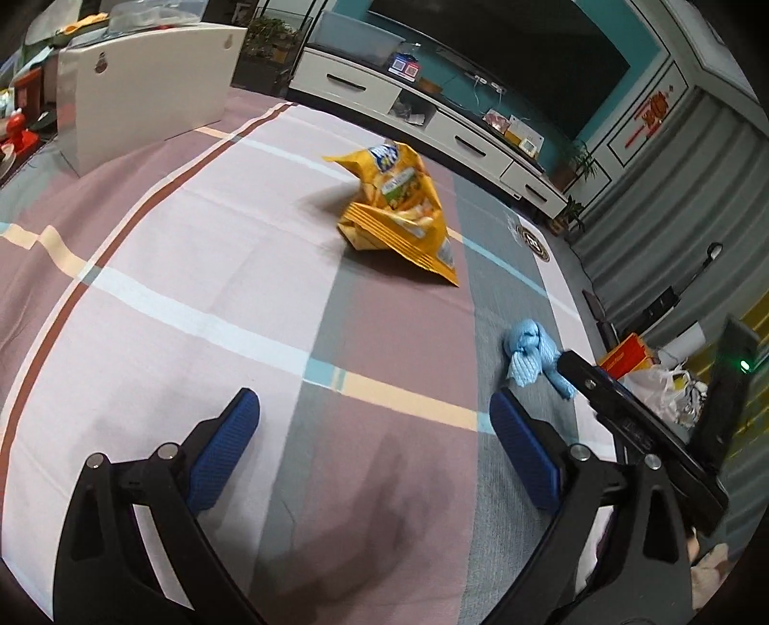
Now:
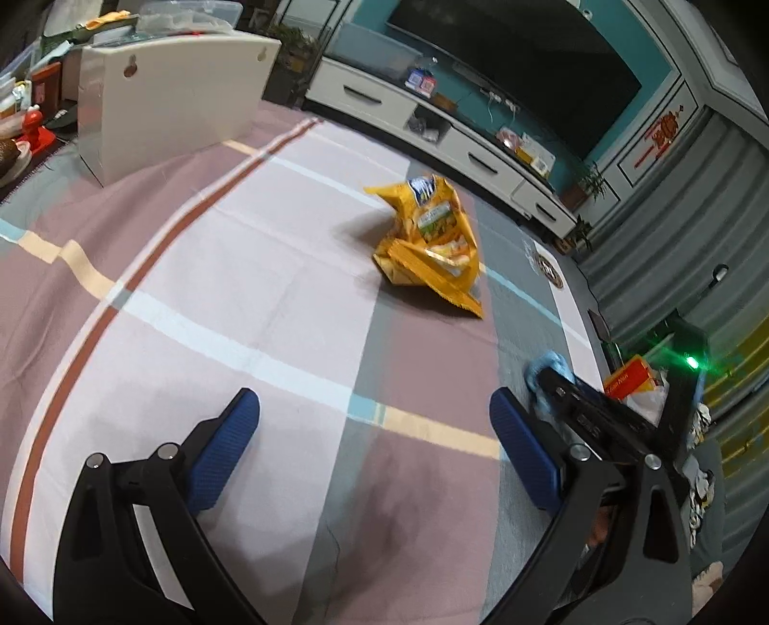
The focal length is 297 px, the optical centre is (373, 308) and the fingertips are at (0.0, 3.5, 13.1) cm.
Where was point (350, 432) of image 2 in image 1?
[306, 398]
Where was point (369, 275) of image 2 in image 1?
[333, 243]
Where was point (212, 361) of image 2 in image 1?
[169, 328]
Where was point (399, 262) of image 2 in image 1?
[359, 226]
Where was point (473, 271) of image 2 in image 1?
[439, 233]
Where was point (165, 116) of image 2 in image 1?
[136, 107]
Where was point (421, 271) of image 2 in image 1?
[383, 234]
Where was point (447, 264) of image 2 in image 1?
[408, 225]
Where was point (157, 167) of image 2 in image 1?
[130, 155]
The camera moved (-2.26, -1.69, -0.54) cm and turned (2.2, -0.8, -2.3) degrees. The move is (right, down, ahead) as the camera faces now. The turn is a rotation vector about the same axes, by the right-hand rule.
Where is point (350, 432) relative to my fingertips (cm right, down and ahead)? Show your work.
Same point in image 1: (306, 398)
Lens distortion: small
Without the rotation = (306, 398) rotated by (-2.2, 0.8, 2.3) degrees = (306, 408)
Disparity in x = 306 - 350 = -44 px
Pixels from centre = 306 - 373 = -67 px
Depth = (focal length * move right - pixels from centre * move ahead) / disparity = (297 * (-2.26) - (-67) * (-0.54)) / (-44) = (-671.22 - 36.18) / (-44) = -707.4 / (-44) = 16.1 cm
Right of the camera ~ -1.3 cm
Down from the camera ~ 7.2 cm
From the fingertips = (right, down, depth) - fingertips = (-1.3, 7.2, 16.1) - (0.0, 3.5, 13.1) = (-1.3, 3.7, 3.0) cm
Between the fingers? no
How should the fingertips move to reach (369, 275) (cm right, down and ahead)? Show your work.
Same point in image 1: (333, 243)
Lens distortion: small
Without the rotation = (333, 243) rotated by (-2.2, 0.8, 2.3) degrees = (340, 254)
Disparity in x = 340 - 369 = -29 px
Pixels from centre = 340 - 373 = -33 px
Depth = (focal length * move right - pixels from centre * move ahead) / disparity = (297 * (-2.26) - (-33) * (-0.54)) / (-29) = (-671.22 - 17.82) / (-29) = -689.04 / (-29) = 23.8 cm
Right of the camera = (x - centre x) * depth / focal length = (369 - 373) * 23.8 / 297 = -0.3 cm
Down from the camera = (y - centre y) * depth / focal length = (275 - 308) * 23.8 / 297 = -2.6 cm
From the fingertips = (right, down, depth) - fingertips = (-0.3, -2.6, 23.8) - (0.0, 3.5, 13.1) = (-0.3, -6.1, 10.7) cm
Between the fingers? no
